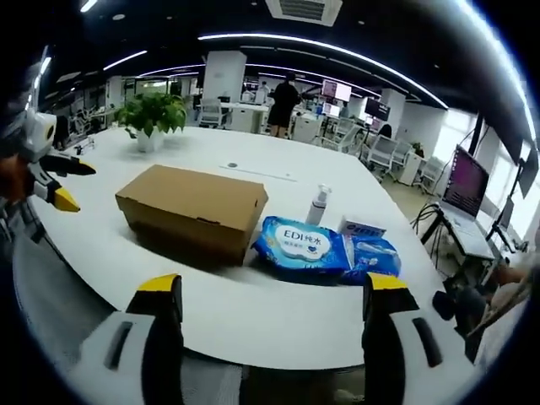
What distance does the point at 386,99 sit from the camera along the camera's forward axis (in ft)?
14.661

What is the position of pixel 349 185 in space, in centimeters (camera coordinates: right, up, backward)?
(33.2, 6.0, -69.4)

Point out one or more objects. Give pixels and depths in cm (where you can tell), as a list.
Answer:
- person [282,103]
- white table [278,312]: 24.1 cm
- small white box [363,227]: 36.6 cm
- blue wipes pack [325,248]: 32.4 cm
- pump bottle [317,206]: 36.6 cm
- potted plant [152,118]: 58.6 cm

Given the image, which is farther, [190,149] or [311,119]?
[311,119]

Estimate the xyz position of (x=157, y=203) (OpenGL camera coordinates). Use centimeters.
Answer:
(-20.4, -0.8, -27.3)

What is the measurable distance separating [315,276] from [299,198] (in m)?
0.274

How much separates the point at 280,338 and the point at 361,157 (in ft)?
11.244

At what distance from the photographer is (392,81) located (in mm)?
3622

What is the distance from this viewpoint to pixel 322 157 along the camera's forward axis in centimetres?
95.1

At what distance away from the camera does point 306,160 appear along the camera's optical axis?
0.846 meters

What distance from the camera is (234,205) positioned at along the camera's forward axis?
0.309 m

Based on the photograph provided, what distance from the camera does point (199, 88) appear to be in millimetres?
4709

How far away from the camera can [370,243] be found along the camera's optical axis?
1.046 feet

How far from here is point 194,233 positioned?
281 mm

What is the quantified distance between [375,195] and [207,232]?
0.676 metres

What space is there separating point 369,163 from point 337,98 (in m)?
1.411

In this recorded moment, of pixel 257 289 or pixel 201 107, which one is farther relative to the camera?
pixel 201 107

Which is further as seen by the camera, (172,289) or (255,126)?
(255,126)
